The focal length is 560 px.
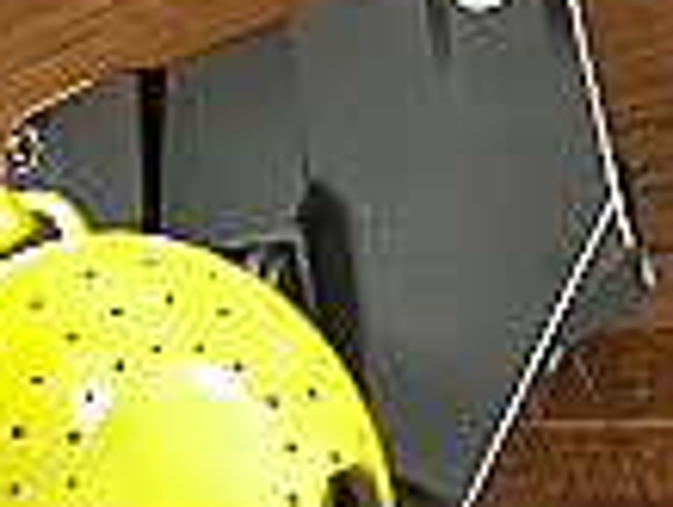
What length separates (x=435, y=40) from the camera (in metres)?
0.465

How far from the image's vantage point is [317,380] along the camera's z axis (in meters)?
0.144

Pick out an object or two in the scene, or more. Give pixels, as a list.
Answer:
- yellow bowl (108, 411)

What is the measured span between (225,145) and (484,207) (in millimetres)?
288

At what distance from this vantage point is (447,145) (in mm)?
452

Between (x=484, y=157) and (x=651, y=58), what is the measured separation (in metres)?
0.341

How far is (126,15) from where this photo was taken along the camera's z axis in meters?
0.897

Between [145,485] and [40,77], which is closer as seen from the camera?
[145,485]

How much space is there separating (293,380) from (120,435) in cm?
4.9

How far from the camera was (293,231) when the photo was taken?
1.450 ft

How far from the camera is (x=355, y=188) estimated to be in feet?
1.556

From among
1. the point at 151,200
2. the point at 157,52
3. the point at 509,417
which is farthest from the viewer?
the point at 157,52

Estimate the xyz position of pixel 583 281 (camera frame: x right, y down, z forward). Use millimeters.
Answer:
(173, 20, 412)

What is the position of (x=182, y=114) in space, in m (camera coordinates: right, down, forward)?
(-0.177, -0.159, 0.623)

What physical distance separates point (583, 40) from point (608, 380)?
417 mm

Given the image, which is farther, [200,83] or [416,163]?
[200,83]

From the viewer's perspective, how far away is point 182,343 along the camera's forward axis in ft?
0.495

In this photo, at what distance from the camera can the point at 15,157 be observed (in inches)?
25.43
